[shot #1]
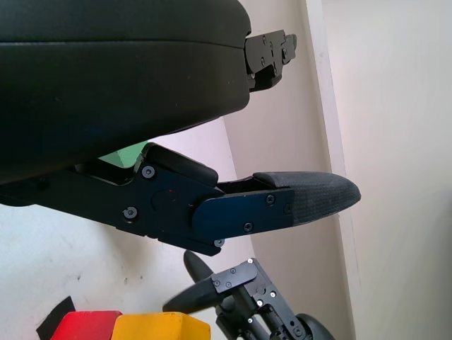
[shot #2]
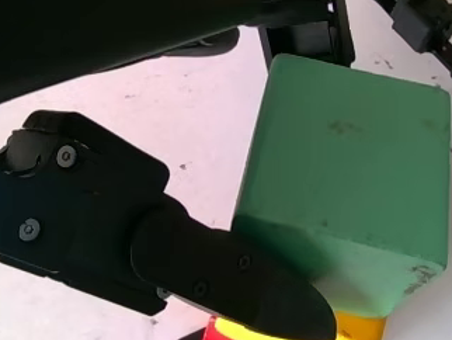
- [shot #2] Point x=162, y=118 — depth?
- 28.7 cm.
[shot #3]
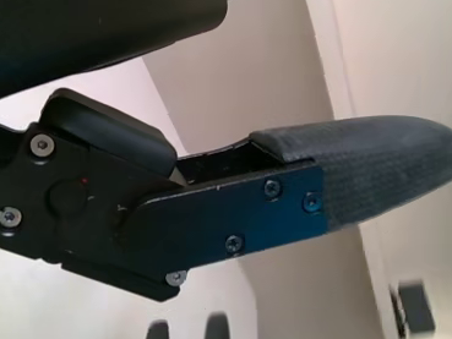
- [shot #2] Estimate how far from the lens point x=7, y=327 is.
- 24.4 cm.
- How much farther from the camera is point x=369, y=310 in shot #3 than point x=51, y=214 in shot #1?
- 67.2 cm.
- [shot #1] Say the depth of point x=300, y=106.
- 56.8 cm.
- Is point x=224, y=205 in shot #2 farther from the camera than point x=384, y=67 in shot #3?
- No.
